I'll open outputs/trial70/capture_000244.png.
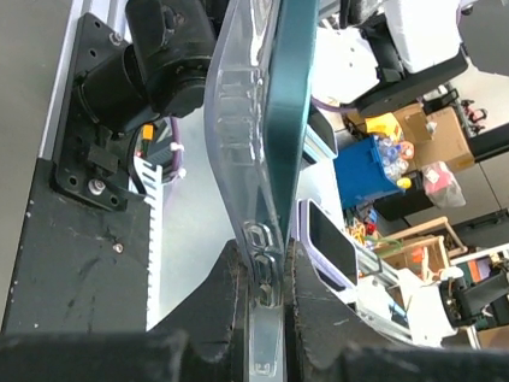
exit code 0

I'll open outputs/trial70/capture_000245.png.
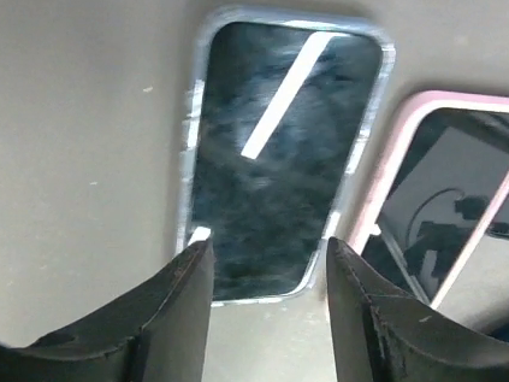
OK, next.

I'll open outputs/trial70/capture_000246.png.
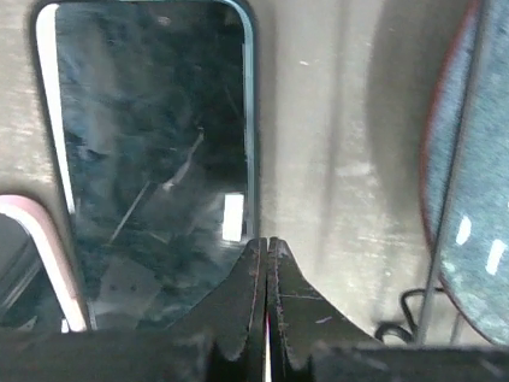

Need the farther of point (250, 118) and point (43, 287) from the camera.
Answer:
Point (43, 287).
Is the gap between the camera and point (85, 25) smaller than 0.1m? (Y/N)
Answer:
N.
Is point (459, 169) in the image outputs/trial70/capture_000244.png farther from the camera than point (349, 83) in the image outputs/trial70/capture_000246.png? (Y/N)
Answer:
Y.
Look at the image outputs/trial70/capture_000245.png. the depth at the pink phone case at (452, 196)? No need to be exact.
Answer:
0.2m.
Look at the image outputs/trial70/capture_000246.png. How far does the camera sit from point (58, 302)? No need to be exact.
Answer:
0.2m.
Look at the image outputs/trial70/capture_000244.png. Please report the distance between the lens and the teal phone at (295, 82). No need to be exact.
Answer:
0.1m.
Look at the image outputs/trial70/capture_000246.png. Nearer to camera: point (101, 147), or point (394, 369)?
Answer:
Point (394, 369).
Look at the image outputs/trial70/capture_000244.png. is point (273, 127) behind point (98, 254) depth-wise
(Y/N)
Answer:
N.
